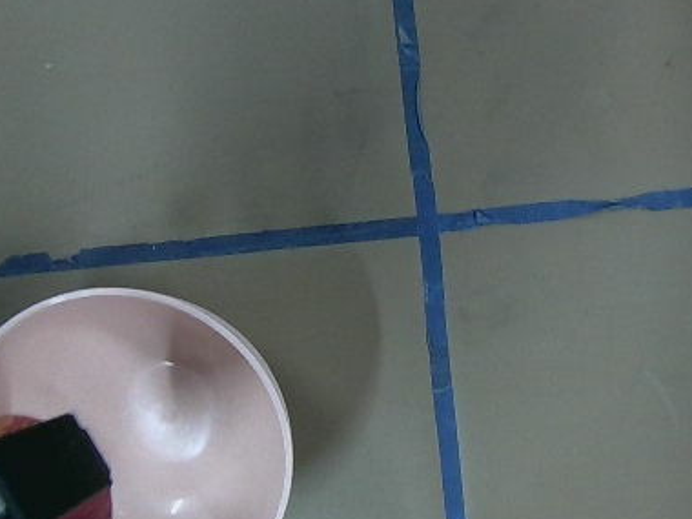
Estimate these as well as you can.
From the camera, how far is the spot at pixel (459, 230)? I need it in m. 0.41
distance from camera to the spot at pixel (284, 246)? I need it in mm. 423
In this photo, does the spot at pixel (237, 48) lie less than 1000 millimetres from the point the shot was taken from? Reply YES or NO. YES
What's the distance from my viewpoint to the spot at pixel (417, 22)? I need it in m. 0.40
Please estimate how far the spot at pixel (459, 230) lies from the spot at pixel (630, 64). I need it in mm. 115
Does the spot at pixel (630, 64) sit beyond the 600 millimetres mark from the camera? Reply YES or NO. NO
